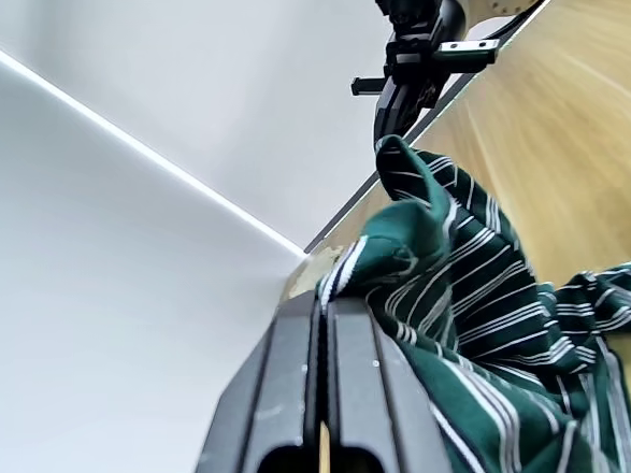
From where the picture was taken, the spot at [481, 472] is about 0.079 m away.
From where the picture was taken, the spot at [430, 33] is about 0.292 m away.
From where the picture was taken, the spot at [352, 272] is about 0.086 m away.
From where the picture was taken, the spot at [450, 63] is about 0.295 m away.
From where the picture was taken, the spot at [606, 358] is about 0.213 m away.
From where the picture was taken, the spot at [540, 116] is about 0.480 m away.
